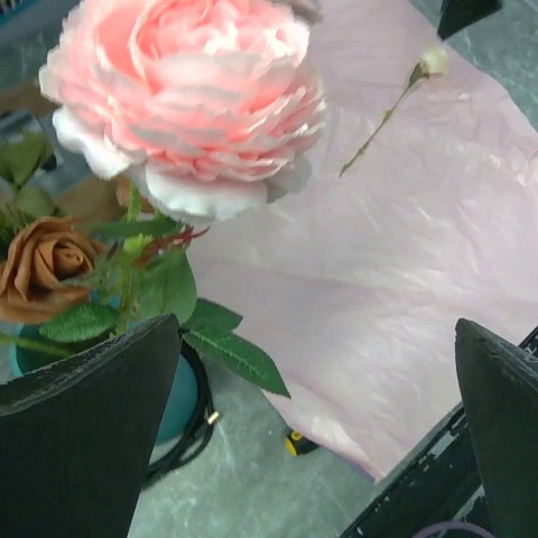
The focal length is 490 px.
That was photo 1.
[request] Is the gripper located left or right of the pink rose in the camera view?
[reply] right
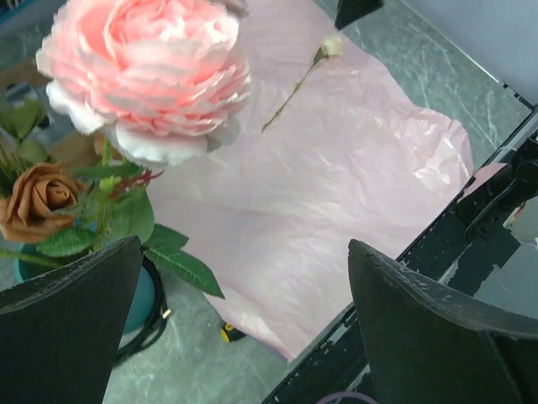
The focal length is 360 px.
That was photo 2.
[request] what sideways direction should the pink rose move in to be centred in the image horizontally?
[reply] right
